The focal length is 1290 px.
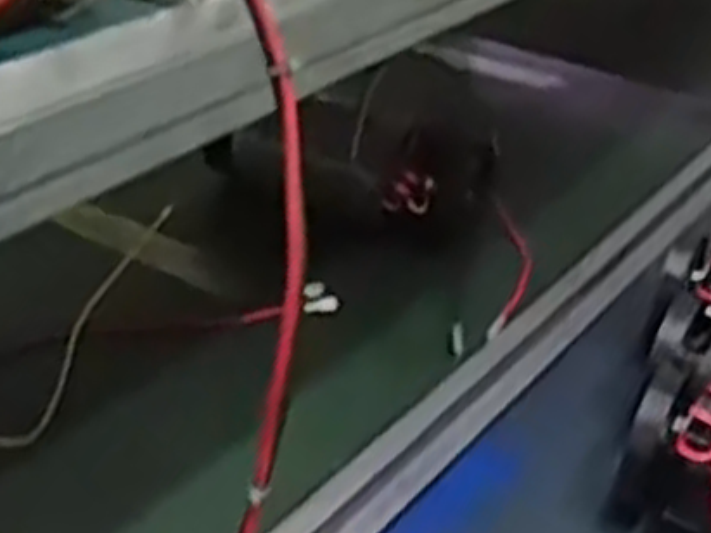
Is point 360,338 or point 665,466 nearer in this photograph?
point 665,466

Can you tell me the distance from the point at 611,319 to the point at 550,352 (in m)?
0.078

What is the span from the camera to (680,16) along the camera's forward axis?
1254 mm

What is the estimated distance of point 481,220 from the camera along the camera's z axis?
3.073 feet

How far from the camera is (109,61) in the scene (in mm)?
425

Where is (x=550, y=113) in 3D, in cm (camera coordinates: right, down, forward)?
(18.0, -14.1, 120.0)

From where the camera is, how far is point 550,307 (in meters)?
0.848

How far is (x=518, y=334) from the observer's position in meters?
0.834

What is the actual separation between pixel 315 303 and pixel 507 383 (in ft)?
0.476

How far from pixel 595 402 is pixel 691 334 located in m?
0.074

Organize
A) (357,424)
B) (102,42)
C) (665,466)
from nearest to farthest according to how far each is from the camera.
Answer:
(102,42), (665,466), (357,424)

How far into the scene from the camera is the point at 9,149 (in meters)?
0.397

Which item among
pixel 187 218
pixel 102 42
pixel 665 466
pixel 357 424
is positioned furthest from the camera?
pixel 187 218

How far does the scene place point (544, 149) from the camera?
3.981ft

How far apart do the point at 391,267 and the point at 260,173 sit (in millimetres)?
111

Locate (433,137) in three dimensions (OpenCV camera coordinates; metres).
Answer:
(0.057, -0.095, 0.950)

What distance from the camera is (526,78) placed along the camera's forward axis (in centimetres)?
126.4

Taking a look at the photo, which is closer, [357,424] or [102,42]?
[102,42]

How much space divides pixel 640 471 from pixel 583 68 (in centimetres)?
62.3

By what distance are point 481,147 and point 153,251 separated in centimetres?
25.3

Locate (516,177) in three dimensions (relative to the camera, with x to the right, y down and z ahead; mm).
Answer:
(152, -85, 1231)

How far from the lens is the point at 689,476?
0.660m
